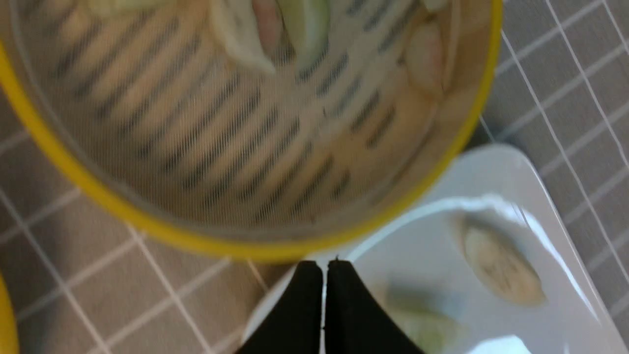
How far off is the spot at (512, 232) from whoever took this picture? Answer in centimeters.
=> ~33.0 centimeters
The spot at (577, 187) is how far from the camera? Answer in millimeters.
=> ~353 millimeters
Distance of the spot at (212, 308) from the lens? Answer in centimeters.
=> ~28.0 centimeters
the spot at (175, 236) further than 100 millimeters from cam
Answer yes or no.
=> Yes
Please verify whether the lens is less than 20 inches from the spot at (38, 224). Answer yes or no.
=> Yes
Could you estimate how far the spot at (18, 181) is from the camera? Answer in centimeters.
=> ~25.5 centimeters
